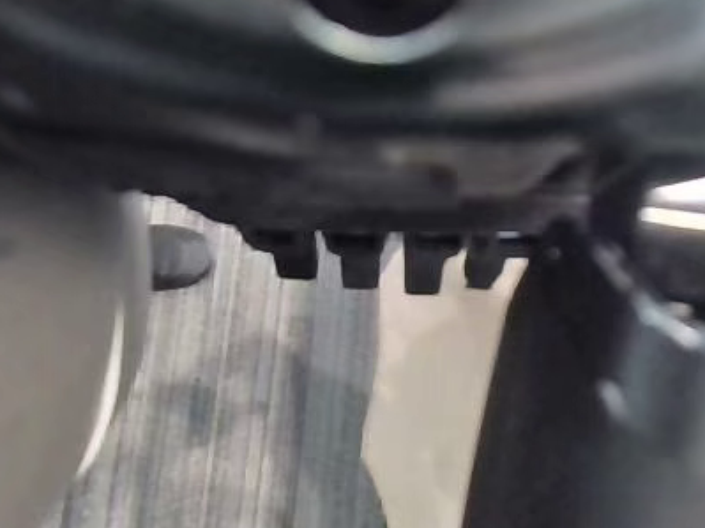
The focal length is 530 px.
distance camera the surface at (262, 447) 60.5 centimetres
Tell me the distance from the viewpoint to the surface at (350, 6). 4.8 centimetres
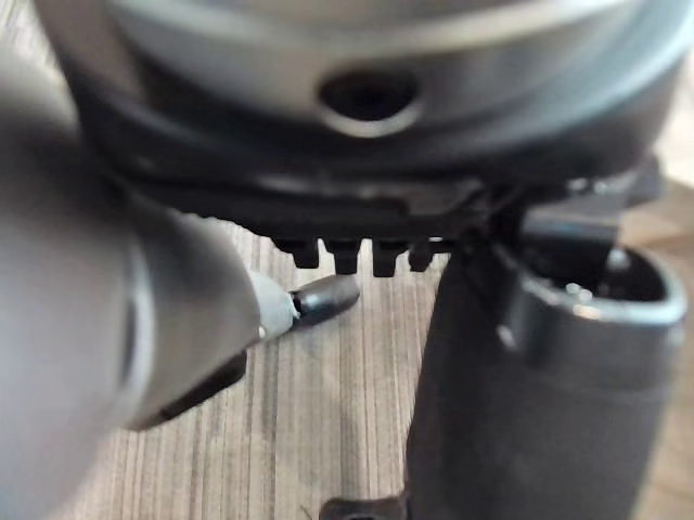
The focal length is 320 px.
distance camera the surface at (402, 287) 61.0 centimetres
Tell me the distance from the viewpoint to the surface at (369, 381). 59.0 centimetres
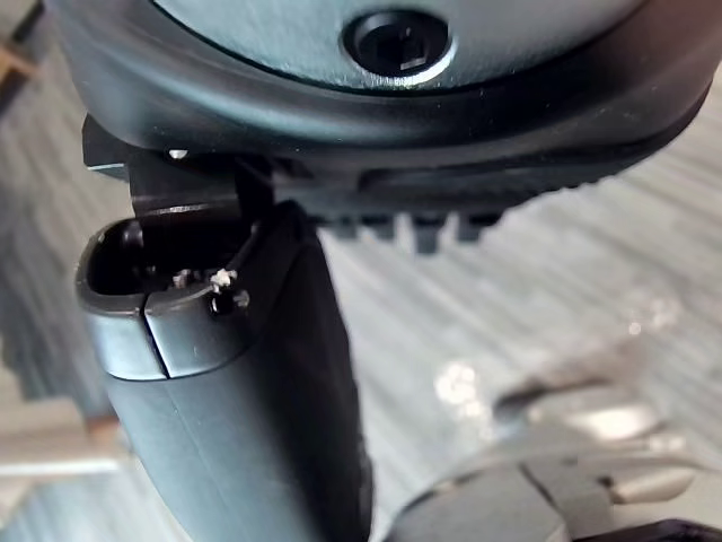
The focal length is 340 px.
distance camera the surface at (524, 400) 58.7 centimetres
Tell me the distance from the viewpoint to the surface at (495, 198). 7.6 centimetres
